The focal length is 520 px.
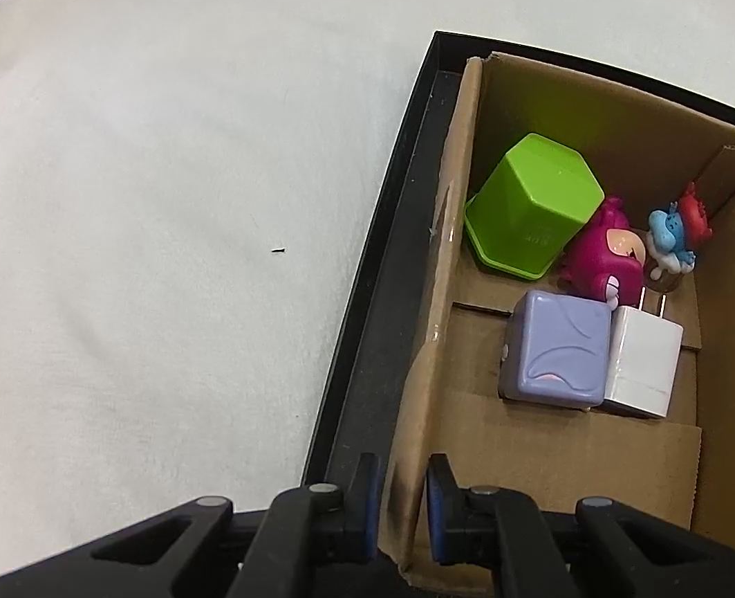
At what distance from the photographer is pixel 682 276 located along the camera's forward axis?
235mm

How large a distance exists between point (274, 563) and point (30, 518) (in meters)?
0.24

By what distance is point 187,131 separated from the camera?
0.33 metres

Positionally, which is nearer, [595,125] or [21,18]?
[595,125]

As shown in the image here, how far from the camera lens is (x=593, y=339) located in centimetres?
19.5

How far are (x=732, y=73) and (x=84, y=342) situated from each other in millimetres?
537

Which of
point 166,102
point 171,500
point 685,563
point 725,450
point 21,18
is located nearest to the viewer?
point 685,563

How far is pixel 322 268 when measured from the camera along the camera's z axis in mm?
269

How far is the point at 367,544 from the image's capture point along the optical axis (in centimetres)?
9.3

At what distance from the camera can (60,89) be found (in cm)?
37.1

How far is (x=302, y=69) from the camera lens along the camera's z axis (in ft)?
1.13

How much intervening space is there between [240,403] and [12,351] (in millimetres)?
159

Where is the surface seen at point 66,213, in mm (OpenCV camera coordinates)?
(-203, -61, 304)

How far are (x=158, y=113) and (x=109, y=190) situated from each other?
0.235 feet

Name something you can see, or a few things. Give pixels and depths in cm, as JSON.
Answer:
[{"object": "green hexagonal cup", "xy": [532, 205], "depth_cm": 20.6}, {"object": "black tray", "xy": [370, 268], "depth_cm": 25.4}, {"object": "magenta toy", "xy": [604, 258], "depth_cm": 21.6}, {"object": "white cloth-covered table", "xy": [100, 192], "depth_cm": 30.9}, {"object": "white charger", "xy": [646, 364], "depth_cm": 21.0}, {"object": "lilac cube", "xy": [556, 348], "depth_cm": 19.5}]

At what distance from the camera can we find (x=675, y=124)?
0.19m

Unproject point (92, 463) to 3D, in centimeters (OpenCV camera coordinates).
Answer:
(-14.3, 8.1, 23.0)

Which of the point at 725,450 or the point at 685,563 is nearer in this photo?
the point at 685,563
